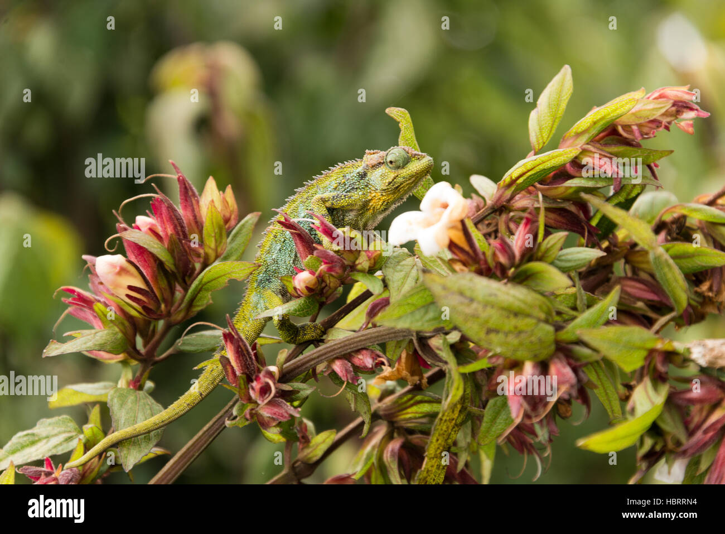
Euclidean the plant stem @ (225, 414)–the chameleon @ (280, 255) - 0.10 m
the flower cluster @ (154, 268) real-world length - 0.07 m
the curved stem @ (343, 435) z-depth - 0.30 m
